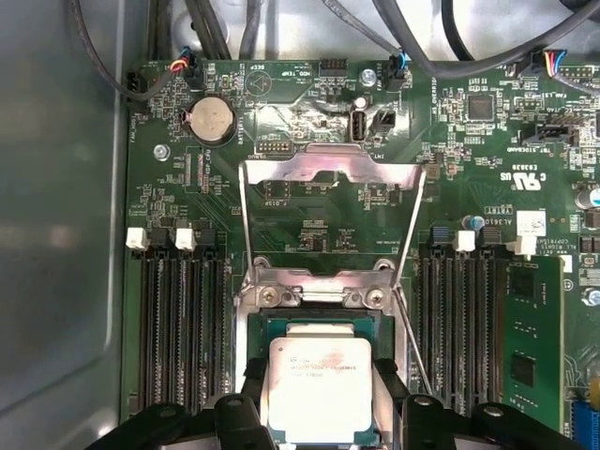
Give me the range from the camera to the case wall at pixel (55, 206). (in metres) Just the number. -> 0.127
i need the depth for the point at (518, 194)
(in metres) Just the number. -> 0.167
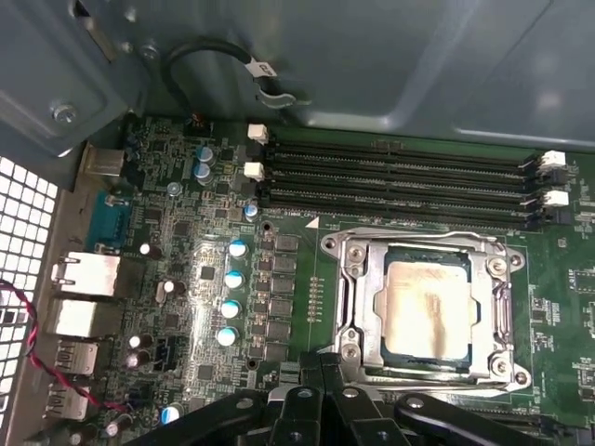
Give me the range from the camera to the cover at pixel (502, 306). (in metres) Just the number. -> 0.175
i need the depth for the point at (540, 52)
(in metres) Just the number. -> 0.134
